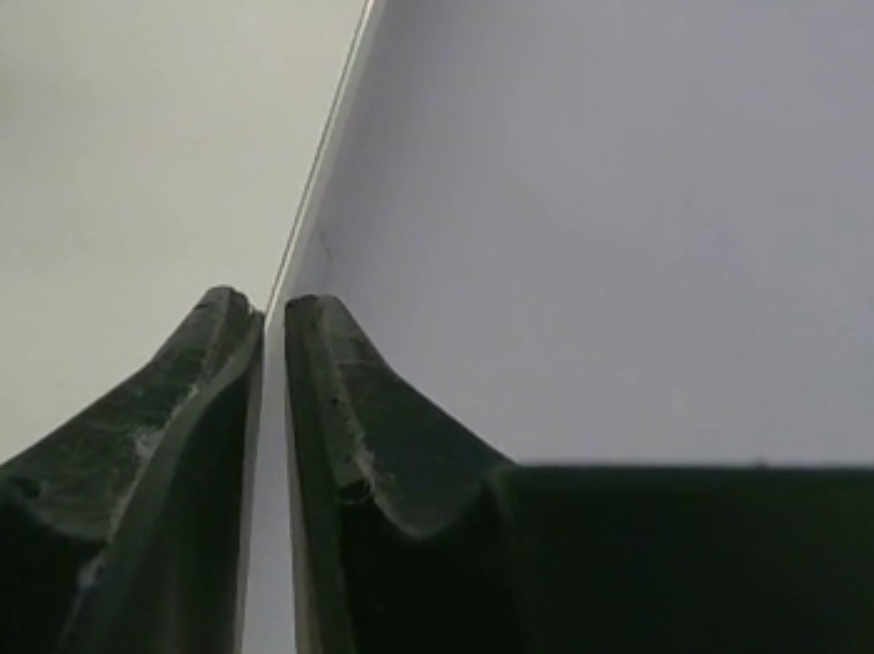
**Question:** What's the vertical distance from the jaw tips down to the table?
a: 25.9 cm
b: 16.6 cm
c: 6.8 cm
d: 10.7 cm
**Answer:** b

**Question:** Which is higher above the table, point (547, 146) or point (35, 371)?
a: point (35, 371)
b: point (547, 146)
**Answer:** b

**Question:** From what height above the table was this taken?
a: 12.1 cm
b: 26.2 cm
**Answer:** b

